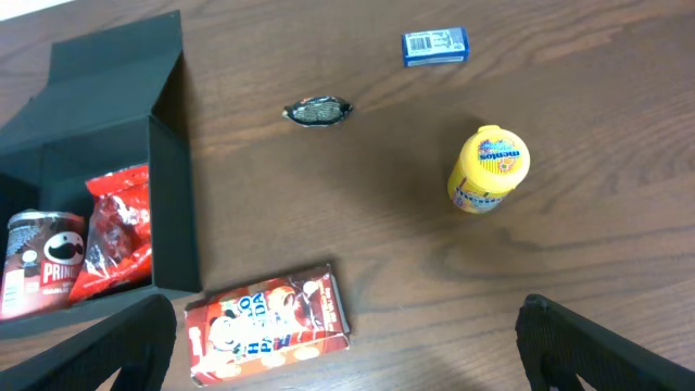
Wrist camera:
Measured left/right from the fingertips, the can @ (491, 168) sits 12.2 centimeters right.
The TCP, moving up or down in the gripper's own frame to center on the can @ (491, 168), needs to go 3.2 centimeters down.
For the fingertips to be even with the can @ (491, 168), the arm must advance 20.5 centimeters.
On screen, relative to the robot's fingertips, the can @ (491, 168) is higher.
